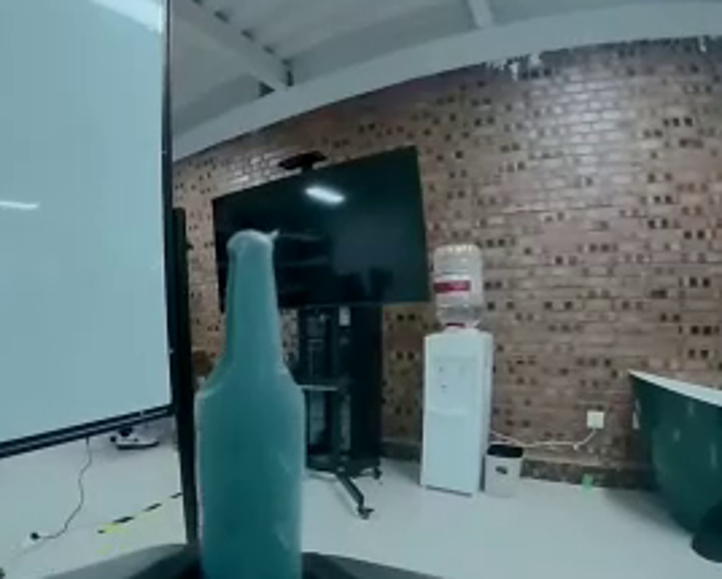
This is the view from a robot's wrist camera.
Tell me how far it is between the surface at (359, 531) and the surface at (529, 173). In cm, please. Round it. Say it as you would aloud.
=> One hundred ninety-six centimetres
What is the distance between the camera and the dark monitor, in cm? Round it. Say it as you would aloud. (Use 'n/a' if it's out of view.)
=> One hundred ninety-one centimetres
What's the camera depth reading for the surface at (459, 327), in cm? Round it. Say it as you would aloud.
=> Two hundred five centimetres
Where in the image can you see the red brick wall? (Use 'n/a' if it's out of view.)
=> (620, 208)
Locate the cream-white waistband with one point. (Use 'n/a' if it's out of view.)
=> n/a
